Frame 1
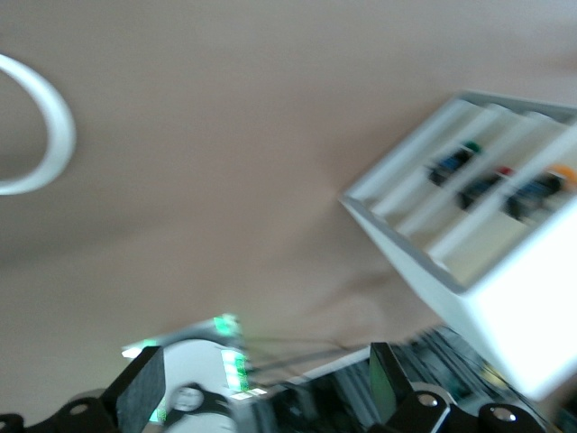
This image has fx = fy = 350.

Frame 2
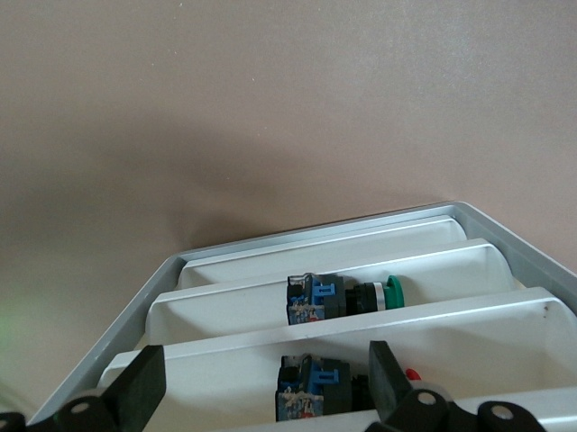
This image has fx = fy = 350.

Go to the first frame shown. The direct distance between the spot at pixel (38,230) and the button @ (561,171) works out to 67.4 cm.
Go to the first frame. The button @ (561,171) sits 41.4 cm from the camera.
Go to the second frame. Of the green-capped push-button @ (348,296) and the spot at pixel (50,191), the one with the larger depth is the spot at pixel (50,191).
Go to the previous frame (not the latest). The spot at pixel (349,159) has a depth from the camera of 58.4 cm.
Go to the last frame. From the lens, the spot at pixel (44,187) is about 33.9 cm away.
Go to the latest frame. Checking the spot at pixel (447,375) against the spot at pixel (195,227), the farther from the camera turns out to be the spot at pixel (195,227).
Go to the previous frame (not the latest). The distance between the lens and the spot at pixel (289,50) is 47.2 cm.
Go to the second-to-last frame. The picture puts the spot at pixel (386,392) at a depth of 12.2 cm.
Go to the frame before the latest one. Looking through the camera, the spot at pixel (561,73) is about 64.8 cm away.
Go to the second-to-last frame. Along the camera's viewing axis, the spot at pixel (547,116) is 45.5 cm out.
